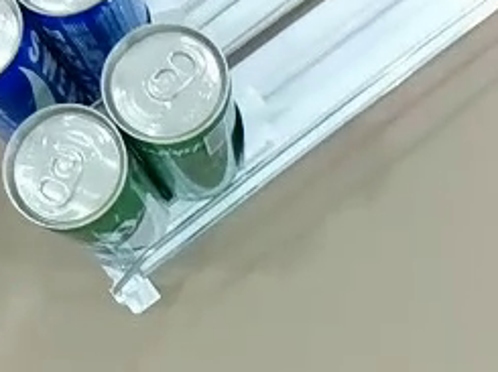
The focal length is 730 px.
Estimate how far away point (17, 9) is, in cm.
29.8
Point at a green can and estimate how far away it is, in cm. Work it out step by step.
Pixel: (169, 96)
Opposite edges: (131, 142), (229, 73)
Size in pixels = √((229 - 131)² + (142 - 73)²) = 120 px
Real size ≈ 4.9 cm
Depth = focal length · real size / size in pixels = 730 · 4.9 / 120 = 29.8 cm
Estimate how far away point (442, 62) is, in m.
0.404
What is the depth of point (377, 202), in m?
0.406
